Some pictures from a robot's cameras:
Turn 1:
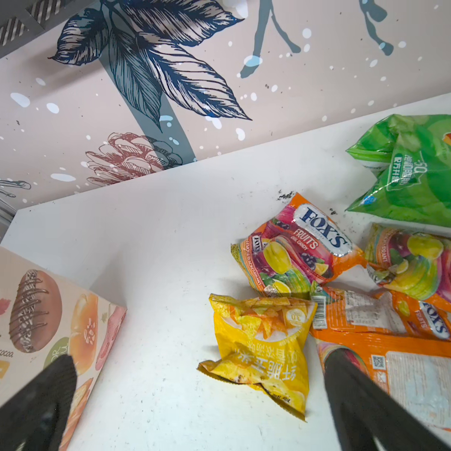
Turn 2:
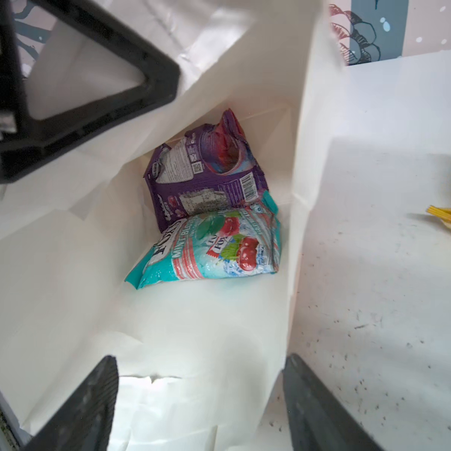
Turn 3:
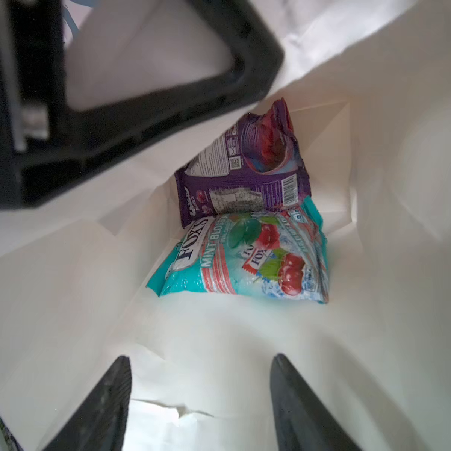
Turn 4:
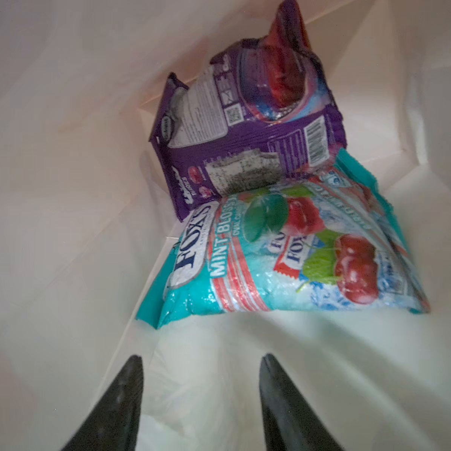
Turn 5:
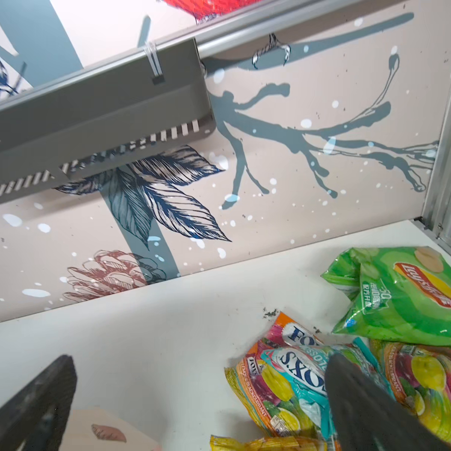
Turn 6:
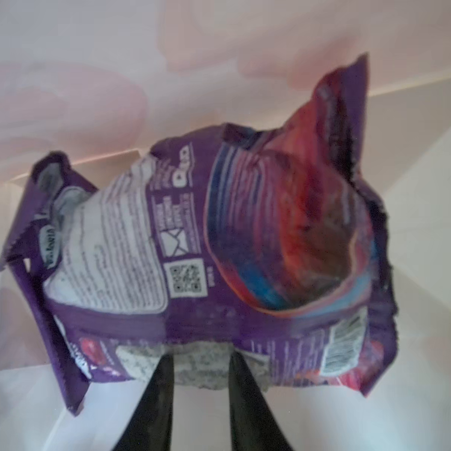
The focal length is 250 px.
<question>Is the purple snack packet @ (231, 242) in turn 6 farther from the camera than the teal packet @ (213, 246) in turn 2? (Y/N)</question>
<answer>N</answer>
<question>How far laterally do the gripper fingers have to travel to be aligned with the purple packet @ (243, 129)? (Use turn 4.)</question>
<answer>3.6 cm right</answer>
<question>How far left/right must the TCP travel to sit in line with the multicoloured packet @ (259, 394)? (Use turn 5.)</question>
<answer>8.1 cm right</answer>
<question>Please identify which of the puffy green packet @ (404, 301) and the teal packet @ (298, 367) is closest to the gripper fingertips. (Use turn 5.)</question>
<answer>the teal packet</answer>
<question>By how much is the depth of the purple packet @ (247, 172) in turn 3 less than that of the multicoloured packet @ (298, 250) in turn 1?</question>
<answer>4.6 cm</answer>
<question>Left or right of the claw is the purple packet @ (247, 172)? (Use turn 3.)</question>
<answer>right</answer>
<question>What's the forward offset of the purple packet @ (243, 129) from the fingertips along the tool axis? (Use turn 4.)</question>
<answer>14.6 cm</answer>
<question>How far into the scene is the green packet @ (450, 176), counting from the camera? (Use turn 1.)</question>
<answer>27.1 cm</answer>
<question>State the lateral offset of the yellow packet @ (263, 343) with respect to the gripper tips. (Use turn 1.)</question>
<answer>7.5 cm right</answer>
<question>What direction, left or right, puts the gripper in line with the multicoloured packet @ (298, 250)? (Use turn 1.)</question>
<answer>right</answer>
